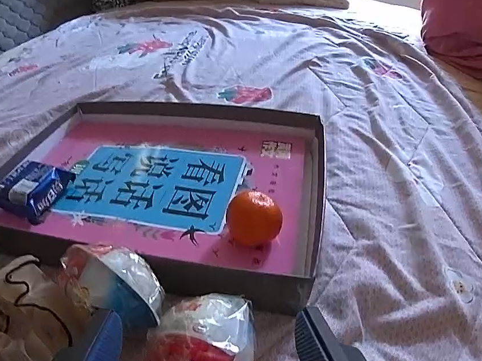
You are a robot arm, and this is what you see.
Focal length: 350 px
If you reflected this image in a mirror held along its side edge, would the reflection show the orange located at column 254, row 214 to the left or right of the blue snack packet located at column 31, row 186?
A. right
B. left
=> B
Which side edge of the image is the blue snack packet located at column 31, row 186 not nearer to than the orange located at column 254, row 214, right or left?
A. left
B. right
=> B
